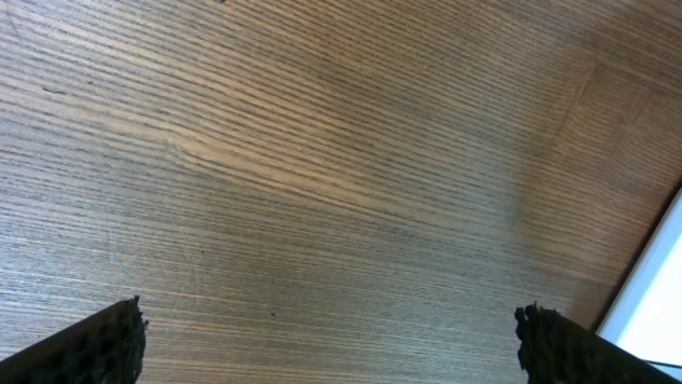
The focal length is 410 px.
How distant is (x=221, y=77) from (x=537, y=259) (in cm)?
17.9

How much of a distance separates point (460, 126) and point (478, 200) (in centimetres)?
3.8

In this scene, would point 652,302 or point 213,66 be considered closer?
point 213,66

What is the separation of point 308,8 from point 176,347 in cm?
15.6

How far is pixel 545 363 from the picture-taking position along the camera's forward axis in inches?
3.55

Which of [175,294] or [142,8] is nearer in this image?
[142,8]

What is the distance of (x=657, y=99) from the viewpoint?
0.639 ft

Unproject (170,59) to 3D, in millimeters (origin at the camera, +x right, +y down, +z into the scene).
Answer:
(-61, -48, 144)

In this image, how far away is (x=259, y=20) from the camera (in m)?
0.146

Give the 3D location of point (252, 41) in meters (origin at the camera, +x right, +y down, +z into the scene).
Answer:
(-0.033, -0.055, 0.148)

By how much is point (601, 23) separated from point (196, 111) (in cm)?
17.7

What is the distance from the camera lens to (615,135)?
0.197 m

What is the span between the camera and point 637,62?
18.6 cm

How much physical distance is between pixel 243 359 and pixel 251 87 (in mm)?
127

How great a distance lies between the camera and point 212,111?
0.501ft

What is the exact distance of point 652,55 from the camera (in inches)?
7.33

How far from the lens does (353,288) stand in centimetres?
19.3

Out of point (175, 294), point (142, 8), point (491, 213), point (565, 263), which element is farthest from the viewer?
point (565, 263)

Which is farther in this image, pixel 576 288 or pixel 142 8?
pixel 576 288

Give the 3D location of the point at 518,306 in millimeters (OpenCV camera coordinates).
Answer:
(96, 62, 221)

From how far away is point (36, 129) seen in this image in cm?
14.2

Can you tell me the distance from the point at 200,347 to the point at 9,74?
13.1 centimetres

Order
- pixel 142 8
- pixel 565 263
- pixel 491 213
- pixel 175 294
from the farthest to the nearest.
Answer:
pixel 565 263 → pixel 491 213 → pixel 175 294 → pixel 142 8
